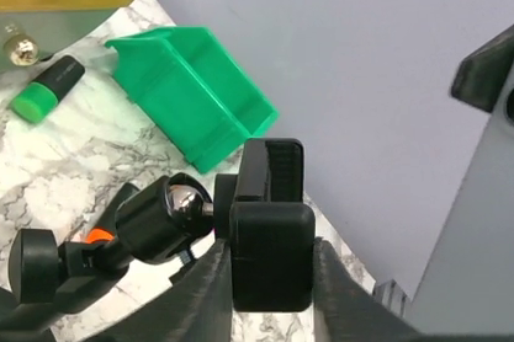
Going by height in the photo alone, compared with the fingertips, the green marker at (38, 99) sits higher.
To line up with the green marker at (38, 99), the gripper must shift left.
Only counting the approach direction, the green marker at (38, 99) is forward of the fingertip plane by 23.2 centimeters.
